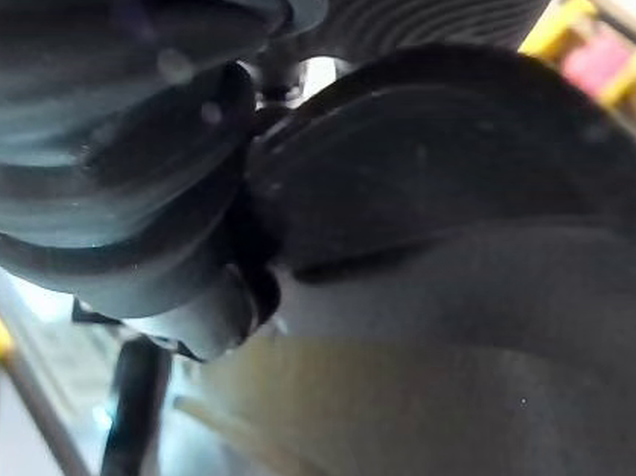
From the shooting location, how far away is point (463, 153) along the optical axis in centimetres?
6.9

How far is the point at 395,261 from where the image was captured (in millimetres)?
75

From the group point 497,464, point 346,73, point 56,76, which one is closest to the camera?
point 56,76

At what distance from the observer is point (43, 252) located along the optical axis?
65 millimetres

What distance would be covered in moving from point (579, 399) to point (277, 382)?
0.045 meters

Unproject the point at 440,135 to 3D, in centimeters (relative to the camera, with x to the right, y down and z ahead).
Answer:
(1.8, -1.5, 7.0)

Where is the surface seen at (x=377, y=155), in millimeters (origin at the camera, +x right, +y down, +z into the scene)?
(9, -13, 73)

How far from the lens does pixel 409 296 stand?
7.2 cm

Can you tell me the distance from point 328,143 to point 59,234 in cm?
4.2

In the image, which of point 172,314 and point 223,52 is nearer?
point 223,52

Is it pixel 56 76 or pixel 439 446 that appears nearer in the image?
pixel 56 76

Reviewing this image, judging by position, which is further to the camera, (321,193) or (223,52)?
(321,193)

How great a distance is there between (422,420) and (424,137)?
1.62 inches

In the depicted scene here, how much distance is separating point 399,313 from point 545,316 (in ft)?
0.064

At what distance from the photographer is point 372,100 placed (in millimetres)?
71

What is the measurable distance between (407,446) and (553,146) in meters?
0.046

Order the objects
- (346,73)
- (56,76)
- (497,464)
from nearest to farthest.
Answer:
(56,76)
(497,464)
(346,73)

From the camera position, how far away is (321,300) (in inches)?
3.08

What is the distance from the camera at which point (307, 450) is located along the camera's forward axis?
2.90 inches

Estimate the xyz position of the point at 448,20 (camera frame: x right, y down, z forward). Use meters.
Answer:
(0.022, -0.037, 0.080)

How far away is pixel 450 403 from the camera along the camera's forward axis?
0.211ft

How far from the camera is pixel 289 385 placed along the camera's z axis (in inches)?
3.12
